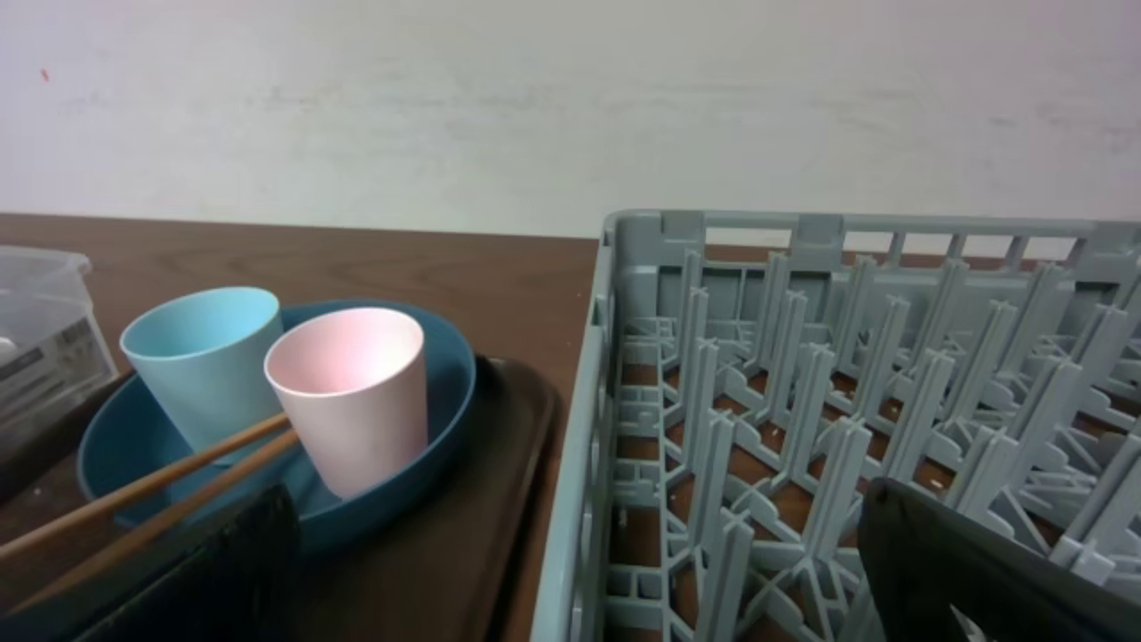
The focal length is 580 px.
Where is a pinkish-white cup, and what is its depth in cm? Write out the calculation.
Pixel: (346, 359)
Opposite edges: (324, 316), (404, 466)
Span in the image = √((404 - 324)² + (466 - 316)²) = 170 px
Real span ≈ 8.9 cm
Depth = focal length · real span / span in the image = 580 · 8.9 / 170 = 30.4 cm
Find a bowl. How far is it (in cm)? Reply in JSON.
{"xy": [132, 439], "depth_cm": 30.6}
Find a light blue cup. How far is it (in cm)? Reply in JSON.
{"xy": [220, 348], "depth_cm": 27.9}
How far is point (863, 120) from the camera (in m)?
0.500
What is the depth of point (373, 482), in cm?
28.7
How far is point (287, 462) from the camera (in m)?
0.326
